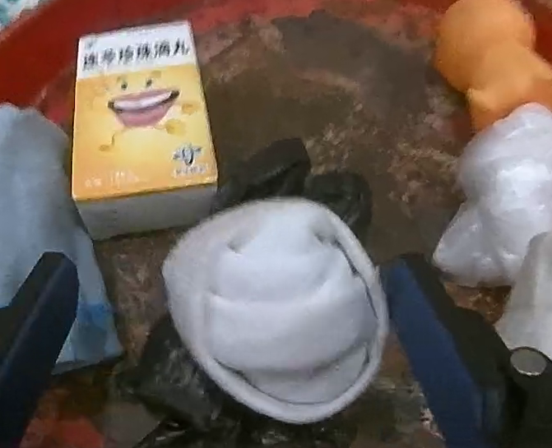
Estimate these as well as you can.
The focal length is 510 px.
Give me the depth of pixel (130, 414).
155 mm
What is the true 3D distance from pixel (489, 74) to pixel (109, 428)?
194 mm
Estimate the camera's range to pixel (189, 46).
198 mm
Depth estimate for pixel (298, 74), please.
235 mm
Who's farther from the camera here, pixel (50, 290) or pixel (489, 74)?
pixel (489, 74)
